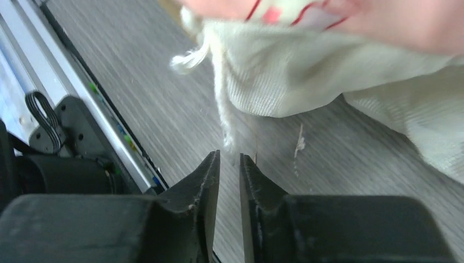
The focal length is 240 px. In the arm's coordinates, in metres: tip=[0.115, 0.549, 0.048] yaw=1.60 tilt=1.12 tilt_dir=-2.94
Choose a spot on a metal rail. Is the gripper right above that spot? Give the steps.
Metal rail: pixel (60, 82)
Going straight down, the gripper lands at: (242, 162)
Offset right in the picture ≈ -0.201 m
Offset up in the picture ≈ 0.089 m
Picture right, in the arm's axes = (cos(yaw), sin(yaw)) = (cos(1.60), sin(1.60)) = (-0.029, 1.000)
Picture up, in the arm's axes = (-sin(yaw), cos(yaw)) = (-1.000, -0.029)
Move = offset right × picture right + offset up × picture up = -0.201 × (-0.029, 1.000) + 0.089 × (-1.000, -0.029) = (-0.083, -0.204) m
New position = tip + move = (0.115, 0.549) + (-0.083, -0.204) = (0.032, 0.345) m
Distance to move = √((-0.083)² + (-0.204)²) = 0.220 m
Lined up (within 0.02 m)? 0.220 ≥ 0.02, so no
